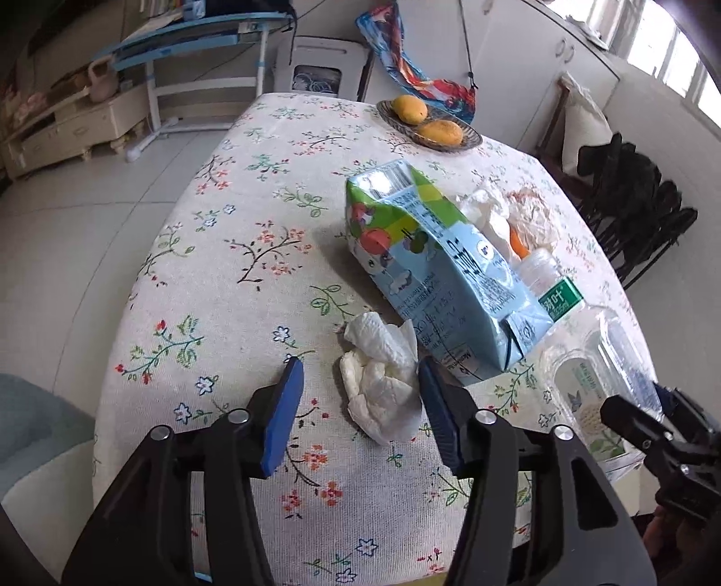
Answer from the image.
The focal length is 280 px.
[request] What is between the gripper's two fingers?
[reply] It is a crumpled white tissue.
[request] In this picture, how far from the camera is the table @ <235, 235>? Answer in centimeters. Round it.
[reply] 16 cm
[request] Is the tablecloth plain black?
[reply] No, it's white with a floral pattern.
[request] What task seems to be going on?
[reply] Picking up litter from a table
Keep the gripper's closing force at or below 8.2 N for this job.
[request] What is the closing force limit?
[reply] 8.2 N
